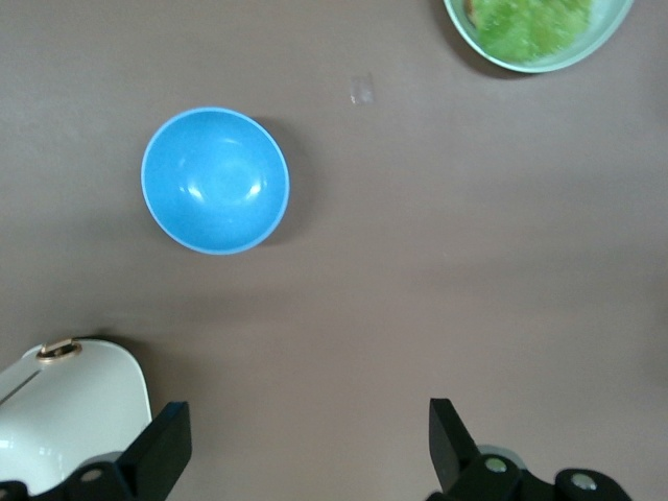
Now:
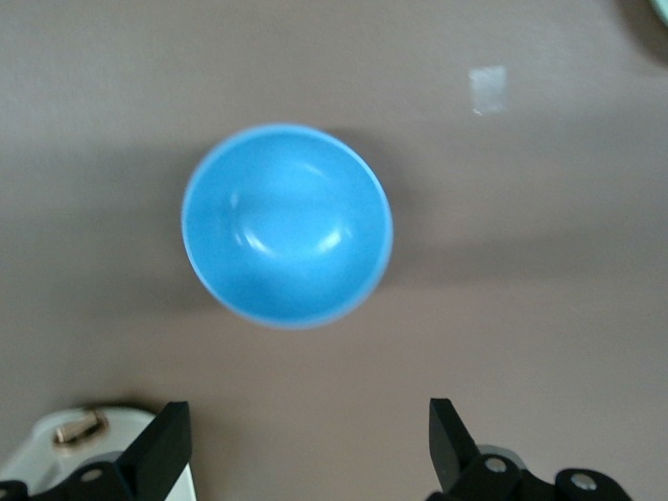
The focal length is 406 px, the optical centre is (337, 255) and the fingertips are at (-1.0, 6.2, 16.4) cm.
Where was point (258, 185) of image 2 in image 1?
[197, 152]
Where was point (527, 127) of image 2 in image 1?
[393, 116]
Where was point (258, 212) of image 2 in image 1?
[198, 172]
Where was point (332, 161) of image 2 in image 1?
[248, 134]
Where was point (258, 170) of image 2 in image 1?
[196, 140]
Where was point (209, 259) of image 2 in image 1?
[163, 206]
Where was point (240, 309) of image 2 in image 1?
[187, 242]
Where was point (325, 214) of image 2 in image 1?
[246, 174]
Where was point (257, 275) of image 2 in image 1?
[199, 217]
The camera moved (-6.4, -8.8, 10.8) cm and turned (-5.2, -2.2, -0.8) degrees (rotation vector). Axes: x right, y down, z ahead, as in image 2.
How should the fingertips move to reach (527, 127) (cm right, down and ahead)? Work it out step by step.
Match in image 1: (393, 116)
Lens distortion: small
Corrected for the turn = (393, 116) rotated by (5.2, 2.2, 0.8) degrees = (414, 73)
Shift in x = 414 − 527 = -113 px
Pixels from centre = 414 − 337 = 77 px
Depth = (focal length × move right − pixels from centre × move ahead) ÷ shift = (406 × (-6.4) − 77 × 10.8) ÷ (-113) = (-2598.4 − 831.6) ÷ (-113) = -3430 ÷ (-113) = 30.4 cm
Right of the camera ≈ 14.4 cm
Down from the camera ≈ -9.6 cm
Offset = (right, down, depth) − fingertips = (14.4, -9.6, 30.4) − (-1.0, 6.2, 16.4) = (15.4, -15.8, 14.0) cm
If I closed now, would that point be between the fingertips? no
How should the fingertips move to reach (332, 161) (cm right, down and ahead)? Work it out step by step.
Match in image 1: (248, 134)
Lens distortion: small
Corrected for the turn = (248, 134) rotated by (5.2, 2.2, 0.8) degrees = (264, 93)
Shift in x = 264 − 332 = -68 px
Pixels from centre = 264 − 337 = -73 px
Depth = (focal length × move right − pixels from centre × move ahead) ÷ shift = (406 × (-6.4) − (-73) × 10.8) ÷ (-68) = (-2598.4 − (-788.4)) ÷ (-68) = -1810 ÷ (-68) = 26.6 cm
Right of the camera = (x − centre x) × depth ÷ focal length = (332 − 337) × 26.6 ÷ 406 = -0.3 cm
Down from the camera = (y − centre y) × depth ÷ focal length = (161 − 255) × 26.6 ÷ 406 = -6.2 cm
Offset = (right, down, depth) − fingertips = (-0.3, -6.2, 26.6) − (-1.0, 6.2, 16.4) = (0.7, -12.4, 10.2) cm
If I closed now, would that point be between the fingertips? no
